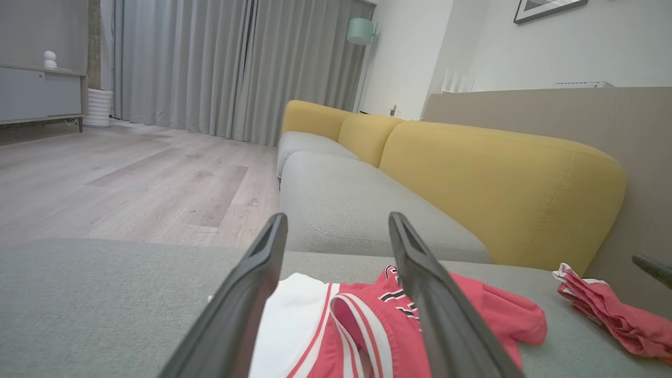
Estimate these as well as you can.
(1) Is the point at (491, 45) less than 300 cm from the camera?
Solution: Yes.
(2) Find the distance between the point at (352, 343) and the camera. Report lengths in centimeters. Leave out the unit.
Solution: 21.0
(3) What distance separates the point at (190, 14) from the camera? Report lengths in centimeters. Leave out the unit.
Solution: 287.2
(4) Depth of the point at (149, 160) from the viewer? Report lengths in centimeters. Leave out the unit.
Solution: 183.2
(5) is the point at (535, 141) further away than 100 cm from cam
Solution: No.
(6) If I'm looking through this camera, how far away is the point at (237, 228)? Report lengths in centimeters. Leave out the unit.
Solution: 119.4
